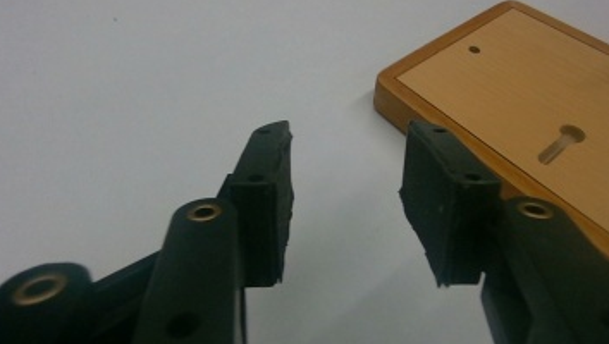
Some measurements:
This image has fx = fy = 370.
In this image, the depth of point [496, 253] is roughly 7.4 cm.
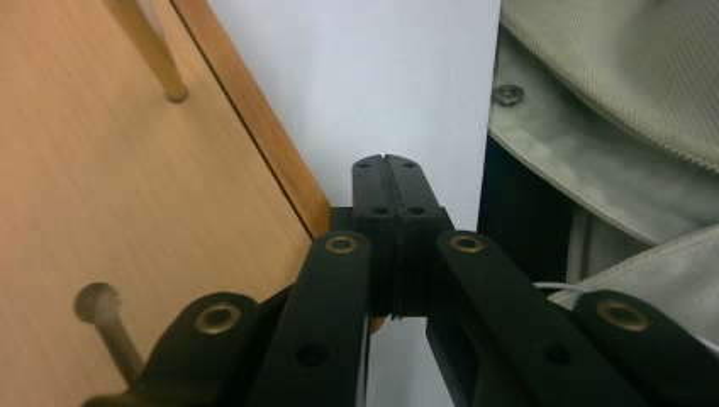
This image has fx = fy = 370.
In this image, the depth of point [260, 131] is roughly 9.6 cm.
